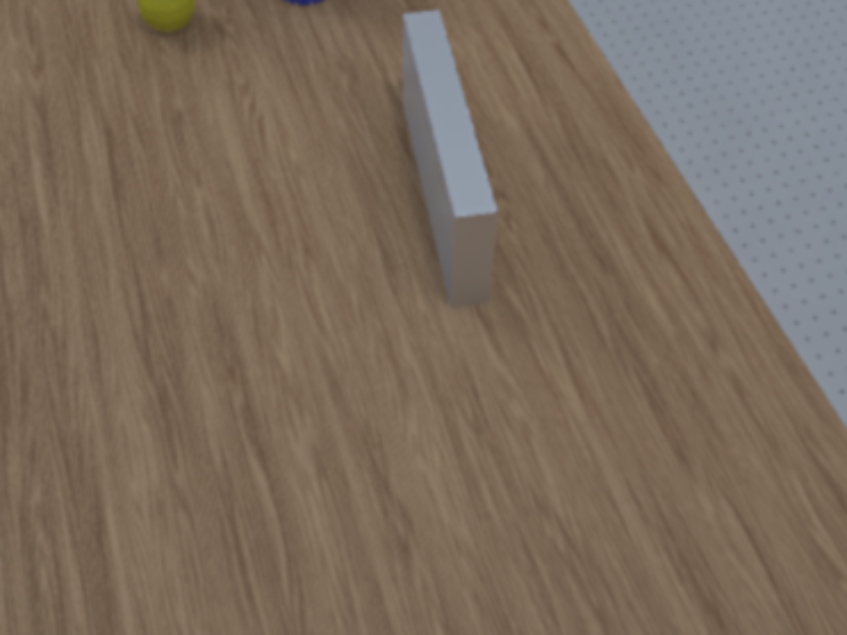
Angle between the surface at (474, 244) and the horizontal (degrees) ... 90
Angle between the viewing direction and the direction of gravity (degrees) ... 37
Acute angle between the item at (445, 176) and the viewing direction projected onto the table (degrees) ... 11
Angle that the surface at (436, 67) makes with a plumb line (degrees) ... 90
